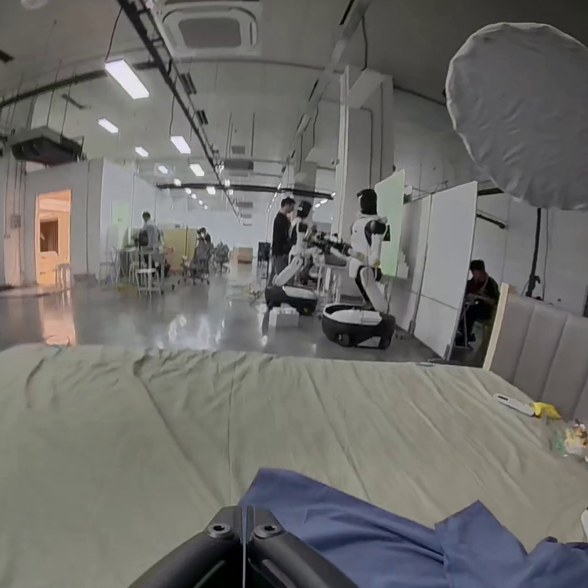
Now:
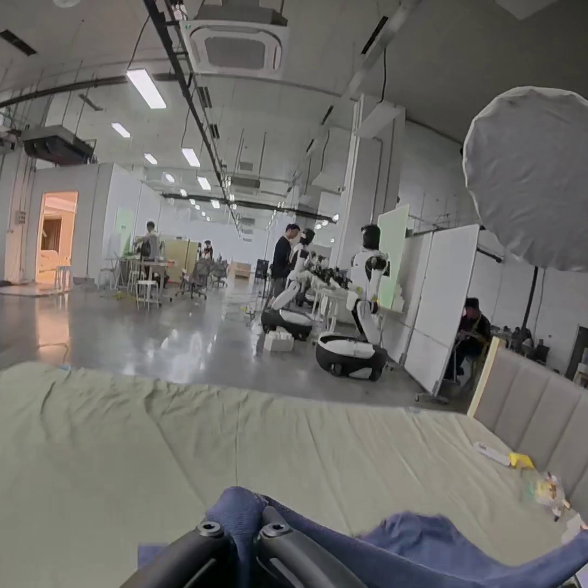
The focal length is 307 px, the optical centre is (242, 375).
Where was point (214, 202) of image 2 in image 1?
[209, 189]
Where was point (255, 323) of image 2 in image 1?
[259, 303]
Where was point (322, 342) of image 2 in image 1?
[328, 312]
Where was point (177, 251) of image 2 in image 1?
[176, 239]
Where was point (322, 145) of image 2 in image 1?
[312, 121]
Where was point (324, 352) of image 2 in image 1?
[330, 323]
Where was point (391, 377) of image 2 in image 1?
[402, 346]
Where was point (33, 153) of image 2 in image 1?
[22, 156]
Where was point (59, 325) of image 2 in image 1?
[63, 321]
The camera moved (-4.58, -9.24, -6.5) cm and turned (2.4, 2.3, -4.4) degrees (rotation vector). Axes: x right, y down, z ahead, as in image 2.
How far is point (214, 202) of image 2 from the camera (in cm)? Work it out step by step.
In image 1: (209, 189)
Lens distortion: too large to triangulate
Depth ≈ 667.6 cm
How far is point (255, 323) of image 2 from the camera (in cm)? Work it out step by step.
In image 1: (259, 303)
Lens distortion: small
Corrected for the turn = (259, 303) rotated by (-2.4, -2.3, 4.4) degrees = (251, 318)
Shift in y = 318 − 323 = -5 px, too small to triangulate
Depth ≈ 482.7 cm
